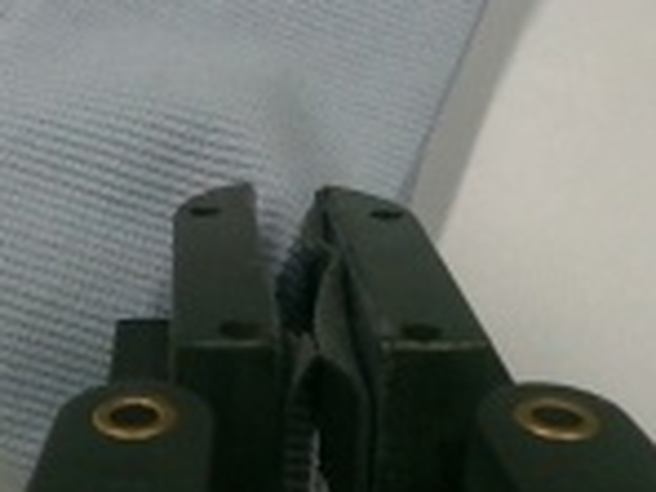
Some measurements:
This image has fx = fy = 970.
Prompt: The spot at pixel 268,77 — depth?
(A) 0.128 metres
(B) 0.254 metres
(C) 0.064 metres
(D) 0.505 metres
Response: A

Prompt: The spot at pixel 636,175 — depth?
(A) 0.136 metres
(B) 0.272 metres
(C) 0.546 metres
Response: A

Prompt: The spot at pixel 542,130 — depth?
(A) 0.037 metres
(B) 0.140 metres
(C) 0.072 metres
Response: B

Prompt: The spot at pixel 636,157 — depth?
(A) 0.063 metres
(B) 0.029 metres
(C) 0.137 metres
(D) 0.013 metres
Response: C

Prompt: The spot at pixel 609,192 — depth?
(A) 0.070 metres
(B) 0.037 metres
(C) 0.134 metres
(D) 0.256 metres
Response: C

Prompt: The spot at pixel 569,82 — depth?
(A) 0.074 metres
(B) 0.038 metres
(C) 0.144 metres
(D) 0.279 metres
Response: C

